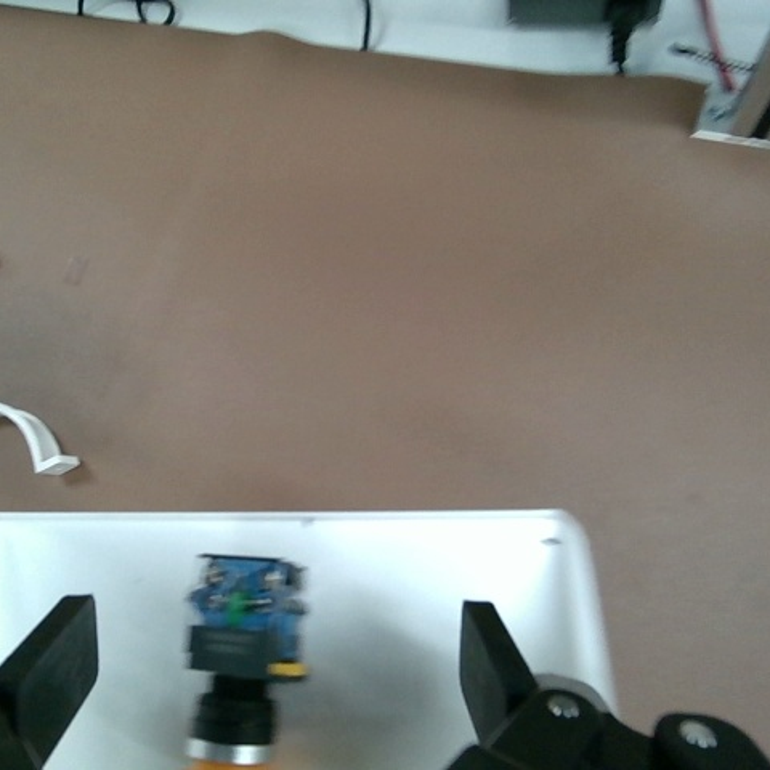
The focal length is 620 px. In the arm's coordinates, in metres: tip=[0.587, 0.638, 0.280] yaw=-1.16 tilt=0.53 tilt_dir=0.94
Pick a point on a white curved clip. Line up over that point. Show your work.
White curved clip: pixel (48, 461)
Spot straight below the gripper: (356, 608)
Error right in the picture ≈ -0.303 m
Error up in the picture ≈ 0.118 m
Picture right, in the arm's axes = (cos(yaw), sin(yaw)) = (cos(-1.16), sin(-1.16)) = (0.399, -0.917)
Picture up, in the arm's axes = (-sin(yaw), cos(yaw)) = (0.917, 0.399)
Move = error right × picture right + error up × picture up = -0.303 × (0.399, -0.917) + 0.118 × (0.917, 0.399) = (-0.013, 0.325) m
Target = tip + move = (0.587, 0.638) + (-0.013, 0.325) = (0.574, 0.963) m
Distance to move = √((-0.013)² + 0.325²) = 0.325 m
Lined up to begin with (within 0.02 m)? 0.325 ≥ 0.02, so no
